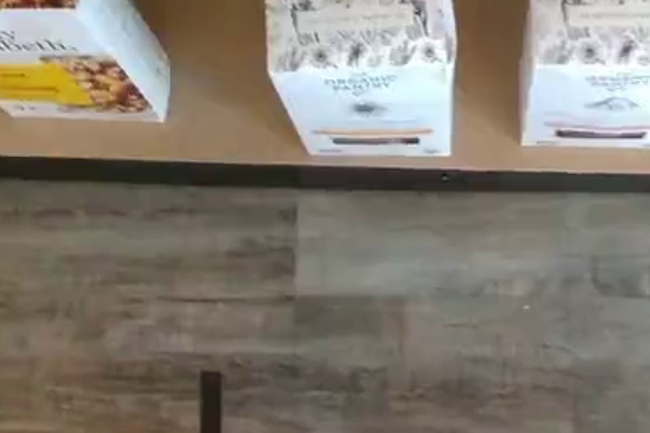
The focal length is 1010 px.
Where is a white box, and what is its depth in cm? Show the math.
Pixel: (359, 51)
Endpoints: (270, 71), (453, 65)
Size in pixels = sqrt((453 - 270)^2 + (71 - 65)^2) = 183 px
True size ≈ 12.1 cm
Depth = focal length * true size / size in pixels = 1010 * 12.1 / 183 = 66.8 cm
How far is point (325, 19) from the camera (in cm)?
66.7
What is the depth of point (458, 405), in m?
0.877
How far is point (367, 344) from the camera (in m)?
0.890
